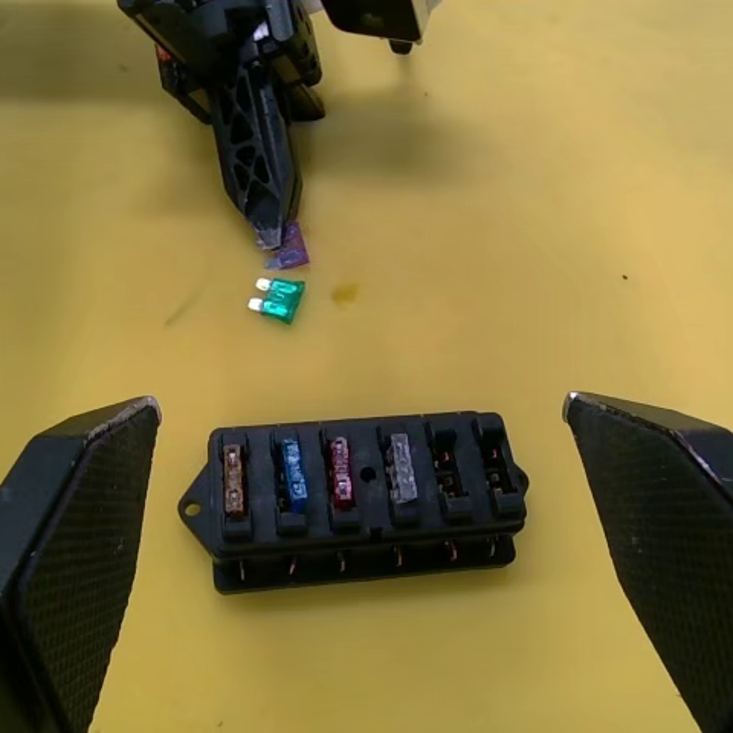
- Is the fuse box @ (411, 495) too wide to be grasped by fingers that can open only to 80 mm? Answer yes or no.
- No
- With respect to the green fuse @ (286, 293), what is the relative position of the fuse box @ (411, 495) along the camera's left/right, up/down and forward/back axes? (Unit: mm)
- 37 mm right, 62 mm down, 62 mm back
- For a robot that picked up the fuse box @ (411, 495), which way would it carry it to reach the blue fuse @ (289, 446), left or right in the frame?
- Left
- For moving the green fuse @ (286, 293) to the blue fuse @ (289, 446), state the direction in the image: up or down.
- Down
